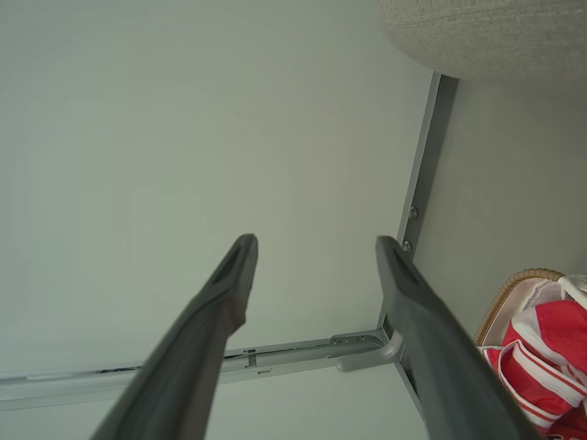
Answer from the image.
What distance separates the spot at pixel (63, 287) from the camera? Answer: Roughly 28.5 inches
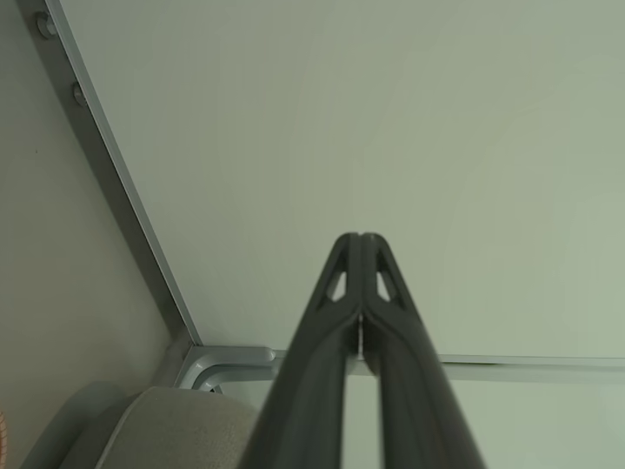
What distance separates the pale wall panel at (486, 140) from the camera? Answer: Roughly 22.7 inches
